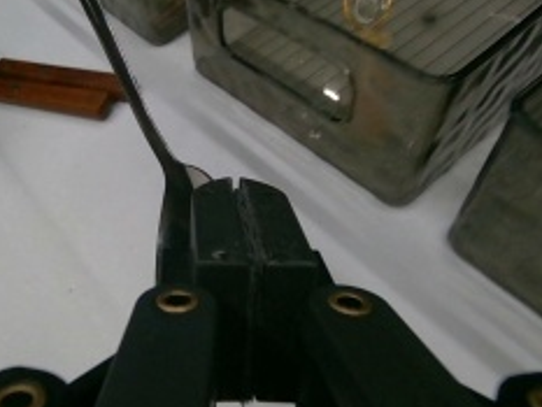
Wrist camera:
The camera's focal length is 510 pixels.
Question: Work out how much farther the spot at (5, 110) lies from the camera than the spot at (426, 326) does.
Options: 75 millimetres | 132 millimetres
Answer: 75 millimetres

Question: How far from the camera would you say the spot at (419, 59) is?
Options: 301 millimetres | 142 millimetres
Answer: 301 millimetres

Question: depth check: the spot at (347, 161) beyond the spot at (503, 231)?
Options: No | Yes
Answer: Yes

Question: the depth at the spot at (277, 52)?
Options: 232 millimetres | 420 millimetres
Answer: 232 millimetres

